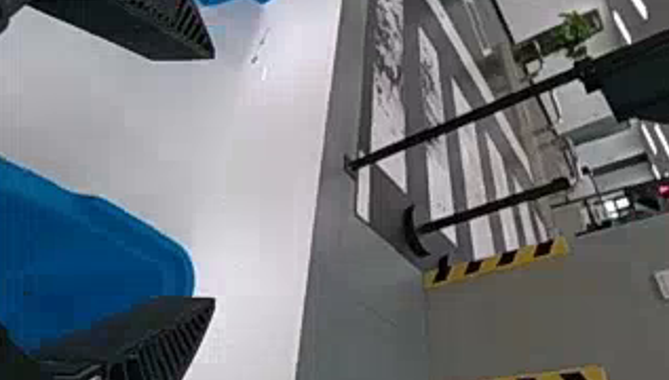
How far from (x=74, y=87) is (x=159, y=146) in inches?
2.99

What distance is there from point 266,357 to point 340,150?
1877 mm

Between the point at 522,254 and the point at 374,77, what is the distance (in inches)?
56.65

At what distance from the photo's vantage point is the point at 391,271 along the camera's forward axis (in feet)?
7.565

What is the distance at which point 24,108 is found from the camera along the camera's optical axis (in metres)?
0.323

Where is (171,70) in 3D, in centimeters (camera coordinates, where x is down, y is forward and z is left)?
(-11.3, 44.2, 15.2)

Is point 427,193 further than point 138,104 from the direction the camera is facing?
Yes

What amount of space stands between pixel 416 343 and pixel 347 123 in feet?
3.862

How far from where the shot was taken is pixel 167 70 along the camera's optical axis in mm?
437

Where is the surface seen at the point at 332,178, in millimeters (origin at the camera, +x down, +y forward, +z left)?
(-54, 2126, 4)

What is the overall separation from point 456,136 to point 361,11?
1594 mm

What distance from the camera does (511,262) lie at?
2294 mm

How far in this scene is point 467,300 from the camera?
91.74 inches

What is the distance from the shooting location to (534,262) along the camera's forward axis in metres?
2.214

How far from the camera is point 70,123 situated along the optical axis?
346 mm

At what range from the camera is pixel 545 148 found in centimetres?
810.8

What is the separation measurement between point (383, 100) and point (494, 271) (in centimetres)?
128.4

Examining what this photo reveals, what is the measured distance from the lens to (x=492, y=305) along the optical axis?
87.94 inches

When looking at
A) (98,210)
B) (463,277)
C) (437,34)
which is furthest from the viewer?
(437,34)

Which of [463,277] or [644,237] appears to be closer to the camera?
[644,237]

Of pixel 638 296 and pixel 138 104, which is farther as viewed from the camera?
pixel 638 296

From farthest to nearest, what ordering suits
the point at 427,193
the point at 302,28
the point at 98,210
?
the point at 427,193 > the point at 302,28 > the point at 98,210

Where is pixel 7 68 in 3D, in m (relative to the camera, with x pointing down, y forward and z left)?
(-0.082, 0.323, 0.218)
